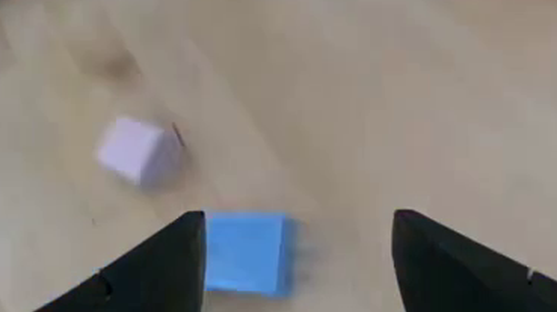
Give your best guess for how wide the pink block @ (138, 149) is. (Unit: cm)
The pink block @ (138, 149): about 6.0 centimeters.
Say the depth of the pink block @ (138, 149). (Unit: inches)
It's 13.1 inches away.
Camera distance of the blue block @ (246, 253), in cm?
Depth: 28.2 centimeters.
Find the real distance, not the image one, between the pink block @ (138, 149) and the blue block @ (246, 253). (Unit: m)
Roughly 0.109 meters in a straight line.
